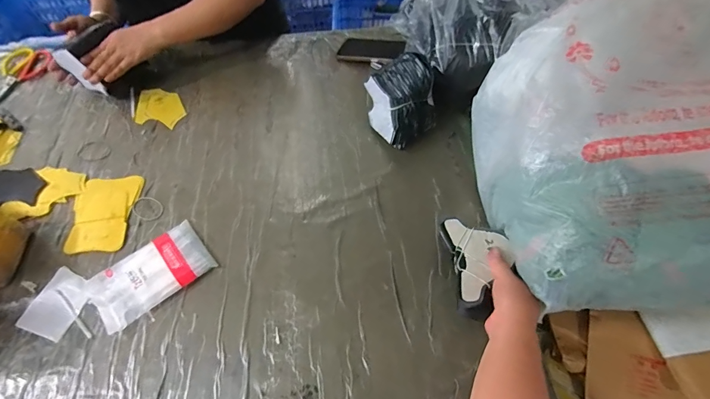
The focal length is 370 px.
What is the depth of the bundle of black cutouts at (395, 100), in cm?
75.2
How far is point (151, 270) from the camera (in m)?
0.601
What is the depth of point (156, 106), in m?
0.839
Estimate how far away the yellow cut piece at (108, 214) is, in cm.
68.9
